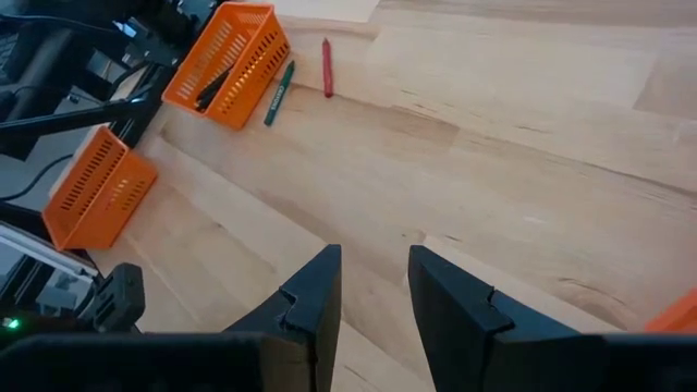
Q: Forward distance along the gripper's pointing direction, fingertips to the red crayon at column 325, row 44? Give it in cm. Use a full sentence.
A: In the pointing direction, the distance still to close between the jaws and the red crayon at column 325, row 44 is 35.5 centimeters.
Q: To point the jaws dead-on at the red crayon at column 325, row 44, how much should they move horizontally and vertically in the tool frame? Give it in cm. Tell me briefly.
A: Shift 3.7 centimeters left and 8.1 centimeters up.
